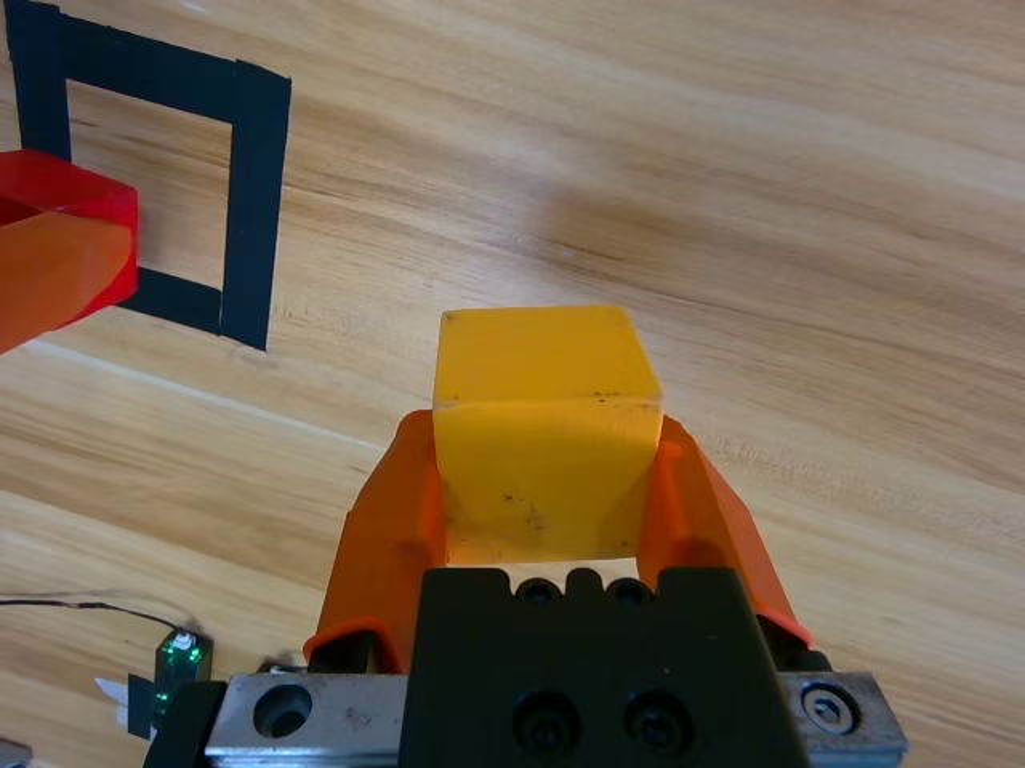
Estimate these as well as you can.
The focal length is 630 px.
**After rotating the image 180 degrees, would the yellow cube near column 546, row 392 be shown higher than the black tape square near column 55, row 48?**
yes

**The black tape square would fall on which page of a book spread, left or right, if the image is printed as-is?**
left

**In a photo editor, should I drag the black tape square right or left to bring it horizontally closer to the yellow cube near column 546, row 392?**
right

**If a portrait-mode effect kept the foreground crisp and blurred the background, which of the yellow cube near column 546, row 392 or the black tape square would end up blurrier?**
the black tape square

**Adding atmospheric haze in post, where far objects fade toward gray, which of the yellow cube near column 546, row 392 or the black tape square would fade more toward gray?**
the black tape square

